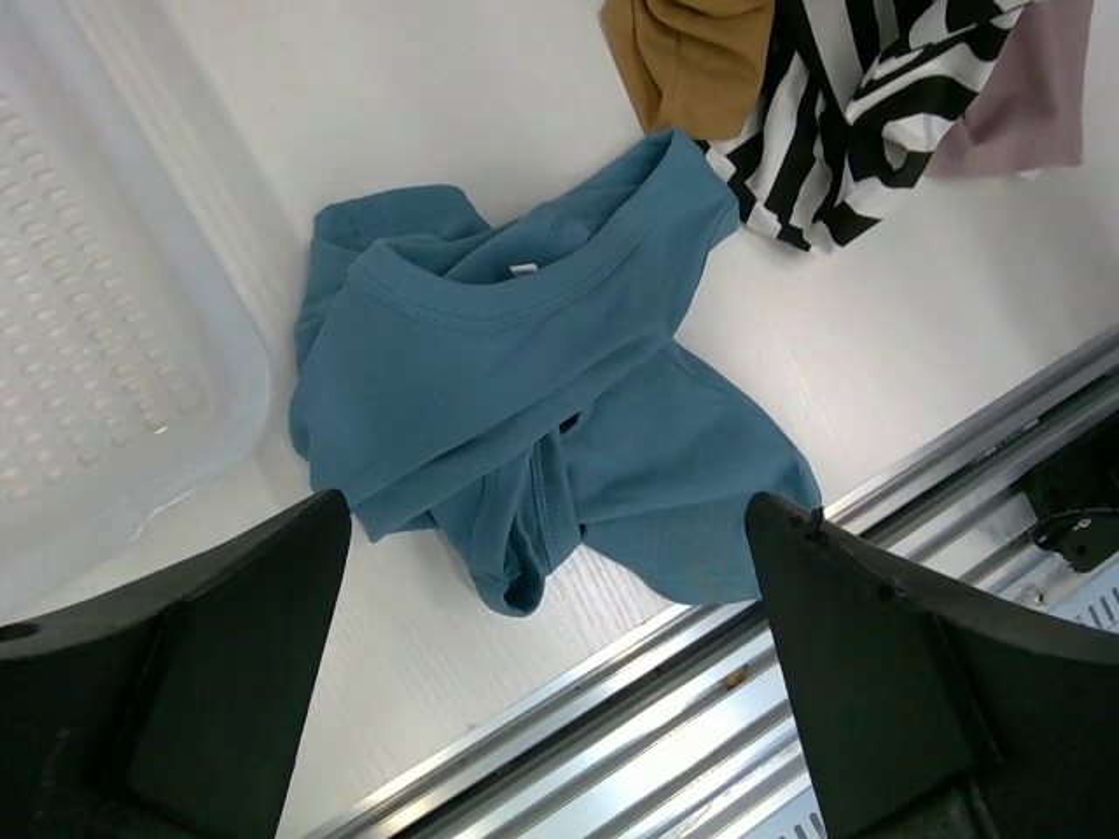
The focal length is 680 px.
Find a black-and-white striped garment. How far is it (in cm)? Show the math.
Location: (871, 79)
Endpoints: (771, 45), (938, 141)
Size in the image = √((938 - 771)² + (141 - 45)²) = 193 px
Physical size ≈ 10.5 cm
Distance from the camera = focal length × physical size / size in the image = 680 × 10.5 / 193 = 37.0 cm
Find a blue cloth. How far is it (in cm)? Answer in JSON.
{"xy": [527, 415], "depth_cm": 28.8}
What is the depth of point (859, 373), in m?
0.398
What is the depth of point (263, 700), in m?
0.108
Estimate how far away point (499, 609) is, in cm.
31.2
